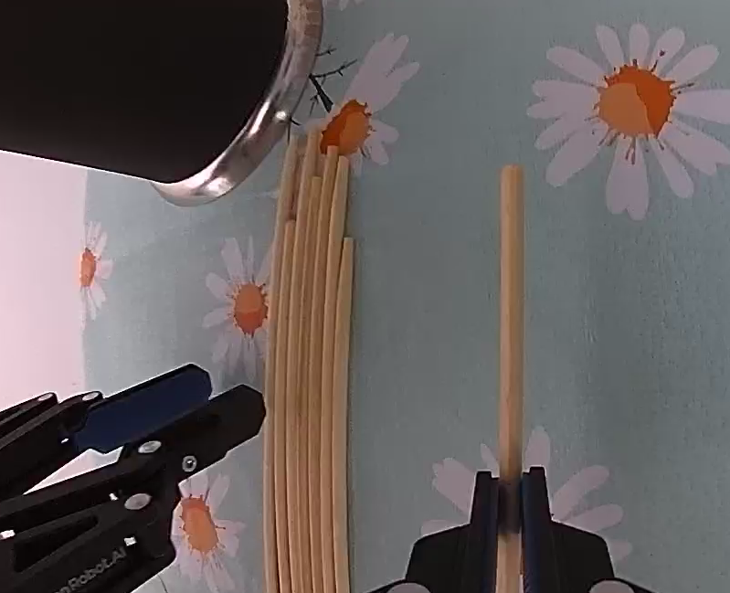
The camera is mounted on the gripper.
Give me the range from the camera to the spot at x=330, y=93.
Close to 20.2 cm.
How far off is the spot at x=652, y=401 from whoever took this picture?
Depth: 13.2 cm.
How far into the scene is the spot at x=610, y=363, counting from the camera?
About 13.9 cm.
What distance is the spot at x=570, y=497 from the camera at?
Around 14.3 cm.
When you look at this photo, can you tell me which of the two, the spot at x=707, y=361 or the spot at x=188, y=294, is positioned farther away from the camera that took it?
The spot at x=188, y=294.
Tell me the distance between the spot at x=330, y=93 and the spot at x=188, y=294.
It comes to 10.5 cm.
